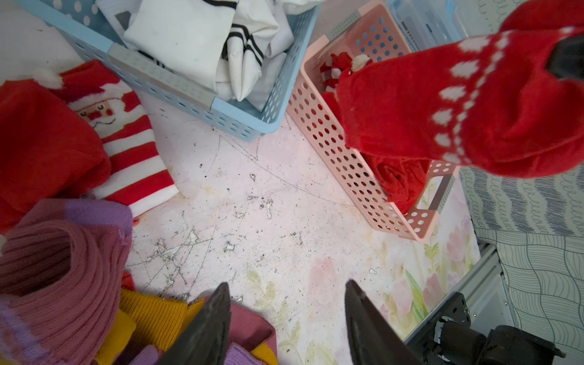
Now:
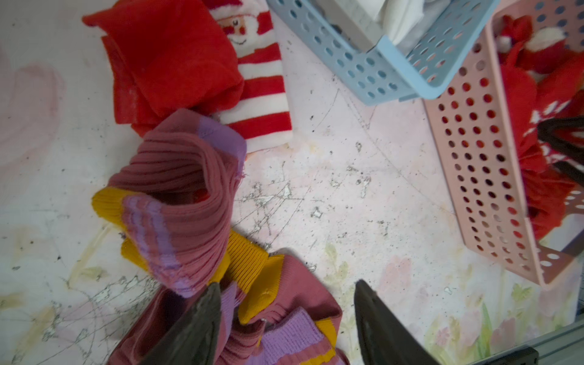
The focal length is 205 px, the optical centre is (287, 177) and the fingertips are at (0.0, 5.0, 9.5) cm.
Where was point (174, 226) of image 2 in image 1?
[30, 315]
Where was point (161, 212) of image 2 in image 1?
[10, 307]
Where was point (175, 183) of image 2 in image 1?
[52, 271]
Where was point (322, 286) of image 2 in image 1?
[253, 314]
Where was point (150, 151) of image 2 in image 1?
[13, 249]
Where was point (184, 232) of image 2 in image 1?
[43, 317]
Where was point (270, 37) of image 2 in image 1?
[139, 111]
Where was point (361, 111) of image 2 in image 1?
[247, 148]
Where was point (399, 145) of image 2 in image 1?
[289, 165]
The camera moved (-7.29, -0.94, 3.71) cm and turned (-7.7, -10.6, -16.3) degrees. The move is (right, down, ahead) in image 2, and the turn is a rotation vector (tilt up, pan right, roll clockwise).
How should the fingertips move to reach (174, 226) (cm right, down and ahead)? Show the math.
Same point in image 1: (30, 315)
Lens distortion: small
Without the rotation = (30, 315) rotated by (7.7, 10.6, 16.3) degrees = (101, 204)
Disparity in x = 101 - 174 = -73 px
Pixels from centre = 101 - 287 = -186 px
Depth = (focal length * move right - pixels from centre * move ahead) / disparity = (205 * (-7.29) - (-186) * 3.71) / (-73) = (-1494.45 - (-690.06)) / (-73) = -804.39 / (-73) = 11.0 cm
Right of the camera ≈ -6.1 cm
Down from the camera ≈ 2.4 cm
From the fingertips = (right, down, depth) - fingertips = (-6.1, 2.4, 11.0) - (0.0, 5.0, 9.5) = (-6.1, -2.6, 1.5) cm
Is that point where the fingertips would close? no
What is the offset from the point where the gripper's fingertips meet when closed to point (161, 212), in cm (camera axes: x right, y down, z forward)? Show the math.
Same point in image 1: (10, 307)
Lens distortion: small
Without the rotation = (10, 307) rotated by (7.7, 10.6, 16.3) degrees = (90, 194)
Disparity in x = 90 - 161 = -71 px
Pixels from centre = 90 - 287 = -197 px
Depth = (focal length * move right - pixels from centre * move ahead) / disparity = (205 * (-7.29) - (-197) * 3.71) / (-71) = (-1494.45 - (-730.87)) / (-71) = -763.58 / (-71) = 10.8 cm
Right of the camera = (x - centre x) * depth / focal length = (161 - 287) * 10.8 / 205 = -6.6 cm
Down from the camera = (y - centre y) * depth / focal length = (212 - 177) * 10.8 / 205 = 1.8 cm
From the fingertips = (right, down, depth) - fingertips = (-6.6, 1.8, 10.8) - (0.0, 5.0, 9.5) = (-6.6, -3.2, 1.3) cm
Is that point where the fingertips would close? no
